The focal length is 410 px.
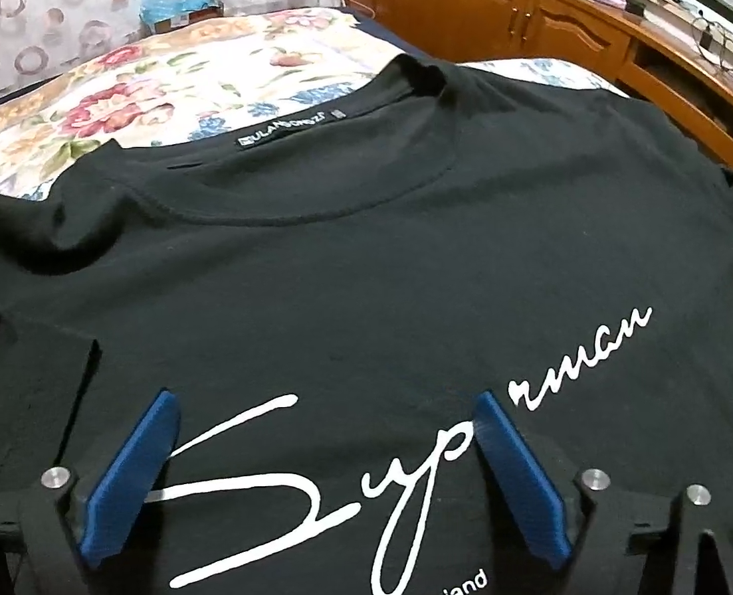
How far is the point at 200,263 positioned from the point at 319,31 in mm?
1085

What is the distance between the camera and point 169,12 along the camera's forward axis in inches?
47.81

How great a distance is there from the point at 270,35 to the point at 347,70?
0.32m

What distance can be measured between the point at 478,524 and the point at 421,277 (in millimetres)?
84

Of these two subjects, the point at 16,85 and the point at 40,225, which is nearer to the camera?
the point at 40,225

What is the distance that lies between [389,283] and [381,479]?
2.58 inches

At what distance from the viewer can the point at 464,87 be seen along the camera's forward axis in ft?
0.70

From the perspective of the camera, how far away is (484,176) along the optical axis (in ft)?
0.59

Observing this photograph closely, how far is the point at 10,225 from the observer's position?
11.4 centimetres

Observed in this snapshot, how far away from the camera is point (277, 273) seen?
14.0 cm

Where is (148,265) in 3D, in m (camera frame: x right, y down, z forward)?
(-0.077, -0.011, 0.133)

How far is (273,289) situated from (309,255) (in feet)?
0.06

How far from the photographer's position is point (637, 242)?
0.562ft

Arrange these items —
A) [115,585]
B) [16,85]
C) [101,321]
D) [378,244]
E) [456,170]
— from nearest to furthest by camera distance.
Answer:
[115,585]
[101,321]
[378,244]
[456,170]
[16,85]

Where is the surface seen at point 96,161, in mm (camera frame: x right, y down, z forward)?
(-126, -65, 158)

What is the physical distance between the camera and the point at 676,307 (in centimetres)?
15.1

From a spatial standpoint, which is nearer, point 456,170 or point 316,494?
point 316,494

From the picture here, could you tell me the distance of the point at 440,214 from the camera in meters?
0.16

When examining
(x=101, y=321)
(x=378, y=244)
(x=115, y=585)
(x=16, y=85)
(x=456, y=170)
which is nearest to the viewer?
(x=115, y=585)

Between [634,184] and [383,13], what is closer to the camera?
[634,184]

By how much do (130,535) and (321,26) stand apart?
122.8cm

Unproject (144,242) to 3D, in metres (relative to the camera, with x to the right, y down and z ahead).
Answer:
(-0.084, -0.021, 0.141)

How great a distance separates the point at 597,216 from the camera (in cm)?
17.7
